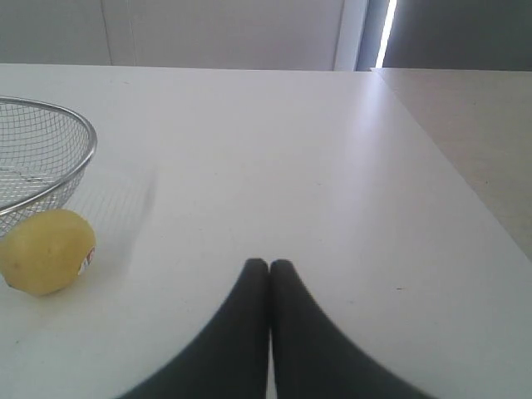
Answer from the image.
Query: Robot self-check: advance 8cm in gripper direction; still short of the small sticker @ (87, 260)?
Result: yes
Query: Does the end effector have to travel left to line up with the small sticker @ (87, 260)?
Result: yes
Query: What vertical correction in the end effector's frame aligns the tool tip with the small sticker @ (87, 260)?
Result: down 9.7cm
